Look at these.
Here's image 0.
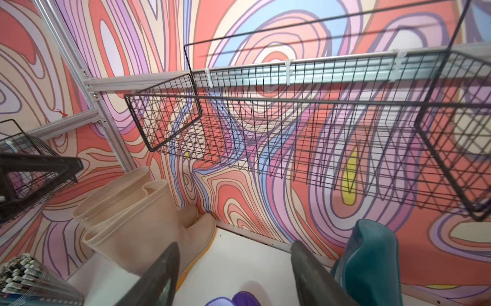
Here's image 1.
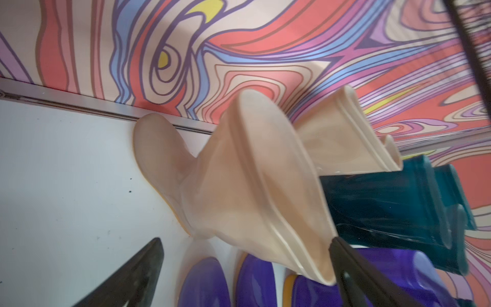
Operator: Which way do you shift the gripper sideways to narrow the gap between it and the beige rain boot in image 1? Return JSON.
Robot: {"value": "right"}
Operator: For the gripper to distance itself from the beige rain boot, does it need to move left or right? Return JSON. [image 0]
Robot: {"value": "right"}
